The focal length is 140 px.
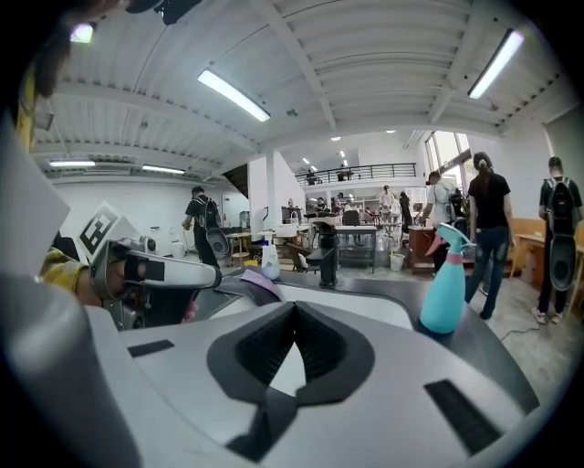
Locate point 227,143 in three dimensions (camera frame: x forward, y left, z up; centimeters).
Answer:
(271.8, 156.7, 213.2)

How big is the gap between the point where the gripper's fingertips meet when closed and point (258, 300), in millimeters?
342

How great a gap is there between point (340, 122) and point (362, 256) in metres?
2.644

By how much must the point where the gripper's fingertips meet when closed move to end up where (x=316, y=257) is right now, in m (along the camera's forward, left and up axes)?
(0.234, -0.062, -0.006)

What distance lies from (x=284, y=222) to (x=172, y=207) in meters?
3.925

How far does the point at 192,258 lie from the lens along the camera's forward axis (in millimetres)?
3655

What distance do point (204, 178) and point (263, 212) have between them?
2.479m

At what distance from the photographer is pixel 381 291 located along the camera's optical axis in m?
0.358

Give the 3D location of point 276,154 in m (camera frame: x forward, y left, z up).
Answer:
(3.021, 0.437, 1.909)

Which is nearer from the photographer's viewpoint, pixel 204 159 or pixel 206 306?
pixel 206 306

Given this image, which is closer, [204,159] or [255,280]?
[255,280]

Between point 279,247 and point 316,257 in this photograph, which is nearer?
point 316,257

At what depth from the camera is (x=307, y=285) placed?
44.3cm

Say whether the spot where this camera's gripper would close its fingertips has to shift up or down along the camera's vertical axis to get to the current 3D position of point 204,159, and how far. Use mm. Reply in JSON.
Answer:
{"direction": "up", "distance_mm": 2204}

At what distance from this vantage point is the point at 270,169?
9.756 ft

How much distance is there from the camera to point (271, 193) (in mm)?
3055

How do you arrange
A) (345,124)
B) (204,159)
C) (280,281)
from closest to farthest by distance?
(280,281) → (345,124) → (204,159)

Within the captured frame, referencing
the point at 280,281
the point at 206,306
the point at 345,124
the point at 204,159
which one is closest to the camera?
the point at 206,306

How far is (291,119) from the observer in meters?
2.154

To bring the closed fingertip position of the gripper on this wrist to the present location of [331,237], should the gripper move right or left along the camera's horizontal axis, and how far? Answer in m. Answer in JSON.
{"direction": "right", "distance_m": 0.121}

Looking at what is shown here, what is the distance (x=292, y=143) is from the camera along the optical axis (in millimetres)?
2652

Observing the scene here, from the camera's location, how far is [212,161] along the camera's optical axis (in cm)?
351.1

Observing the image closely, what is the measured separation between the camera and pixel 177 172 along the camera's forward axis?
113.49 inches

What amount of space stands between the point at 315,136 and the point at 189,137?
266.3cm

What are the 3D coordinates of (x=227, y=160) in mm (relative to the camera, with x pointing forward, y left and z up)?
(3491, 1927, 2120)

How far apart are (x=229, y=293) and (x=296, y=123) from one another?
3.041m

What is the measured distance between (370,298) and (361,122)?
2.988 metres
